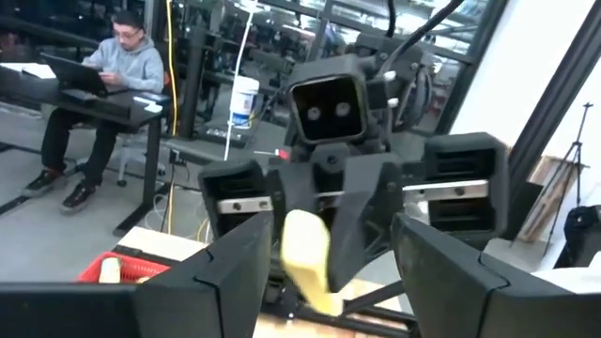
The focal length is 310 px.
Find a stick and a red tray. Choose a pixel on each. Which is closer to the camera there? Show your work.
Stick: at (305, 258), depth: about 11.6 cm
Red tray: at (123, 268), depth: about 64.0 cm
Comparison: 11.6 < 64.0
Answer: stick
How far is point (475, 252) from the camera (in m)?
0.075
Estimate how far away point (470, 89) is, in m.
3.413
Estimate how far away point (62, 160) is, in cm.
229.7
